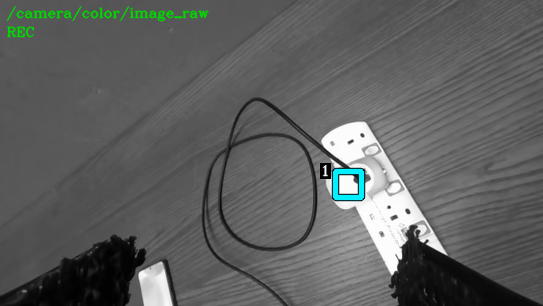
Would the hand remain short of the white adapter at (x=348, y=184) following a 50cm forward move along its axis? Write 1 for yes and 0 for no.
0
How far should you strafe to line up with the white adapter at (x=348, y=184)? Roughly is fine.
9cm to the right
